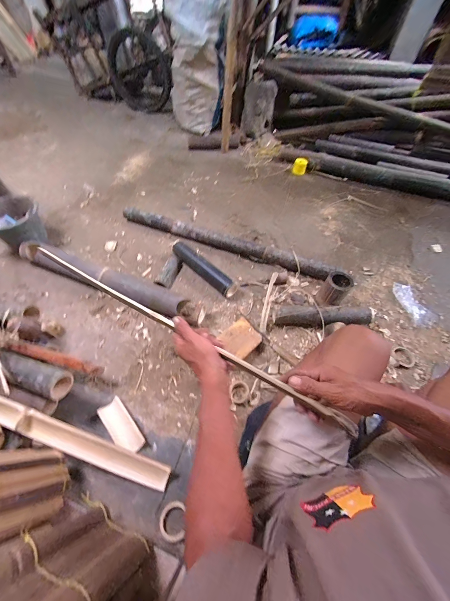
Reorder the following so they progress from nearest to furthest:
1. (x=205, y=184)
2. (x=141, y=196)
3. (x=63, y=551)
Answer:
(x=63, y=551)
(x=141, y=196)
(x=205, y=184)

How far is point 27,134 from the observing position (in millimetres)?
1841

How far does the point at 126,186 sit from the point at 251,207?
2.444 feet

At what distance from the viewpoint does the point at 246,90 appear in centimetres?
170.3

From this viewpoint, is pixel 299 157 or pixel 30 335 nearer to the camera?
pixel 30 335

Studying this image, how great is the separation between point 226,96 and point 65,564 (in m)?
2.262

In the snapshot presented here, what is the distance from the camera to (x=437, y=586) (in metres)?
0.122

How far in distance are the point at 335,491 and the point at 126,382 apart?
710 mm

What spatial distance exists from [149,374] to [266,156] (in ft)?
5.677

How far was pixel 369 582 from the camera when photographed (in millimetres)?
130

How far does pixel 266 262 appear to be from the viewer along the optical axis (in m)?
1.111

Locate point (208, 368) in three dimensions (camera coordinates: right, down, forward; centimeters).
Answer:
(-2.8, 11.2, 39.9)

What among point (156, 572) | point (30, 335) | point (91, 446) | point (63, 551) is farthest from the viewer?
point (30, 335)

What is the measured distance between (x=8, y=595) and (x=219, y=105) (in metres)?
2.247

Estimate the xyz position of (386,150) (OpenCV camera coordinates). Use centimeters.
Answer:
(110.1, -102.4, 164.9)

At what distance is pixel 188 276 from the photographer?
104.6cm

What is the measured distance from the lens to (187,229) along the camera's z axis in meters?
1.171

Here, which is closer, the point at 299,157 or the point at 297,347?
the point at 297,347

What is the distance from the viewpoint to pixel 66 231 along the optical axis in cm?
123.1

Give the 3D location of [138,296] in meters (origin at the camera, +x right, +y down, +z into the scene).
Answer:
(-0.323, -0.014, 0.901)

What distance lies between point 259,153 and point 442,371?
173.0 centimetres

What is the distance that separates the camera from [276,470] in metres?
0.418

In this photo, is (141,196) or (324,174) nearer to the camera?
(141,196)
